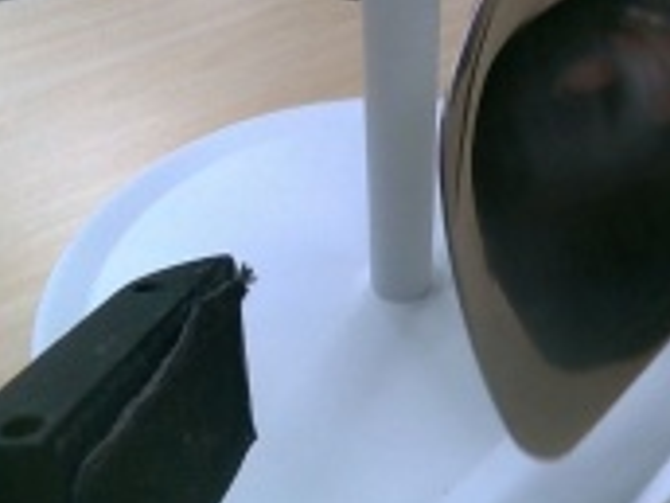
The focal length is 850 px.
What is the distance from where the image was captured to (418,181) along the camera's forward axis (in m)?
0.231

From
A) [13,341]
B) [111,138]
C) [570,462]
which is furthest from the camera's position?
[111,138]

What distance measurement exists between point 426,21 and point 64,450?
154 mm

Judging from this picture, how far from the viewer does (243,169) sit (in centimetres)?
31.1

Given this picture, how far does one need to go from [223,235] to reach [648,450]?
0.488 feet

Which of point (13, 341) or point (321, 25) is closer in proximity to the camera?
point (13, 341)

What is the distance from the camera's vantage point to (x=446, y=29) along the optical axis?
415 millimetres

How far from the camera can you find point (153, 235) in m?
0.286

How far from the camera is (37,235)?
0.308m

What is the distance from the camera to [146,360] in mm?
80

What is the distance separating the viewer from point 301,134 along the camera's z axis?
0.327 m

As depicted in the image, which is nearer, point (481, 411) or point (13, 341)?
point (481, 411)

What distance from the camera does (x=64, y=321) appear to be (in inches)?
10.23

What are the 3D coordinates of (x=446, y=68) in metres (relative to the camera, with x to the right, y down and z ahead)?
(0.052, -0.086, 0.392)

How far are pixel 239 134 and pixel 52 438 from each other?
0.266 meters

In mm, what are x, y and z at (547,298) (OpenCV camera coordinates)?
(41, 9, 161)

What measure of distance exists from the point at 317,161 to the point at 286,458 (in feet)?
0.414
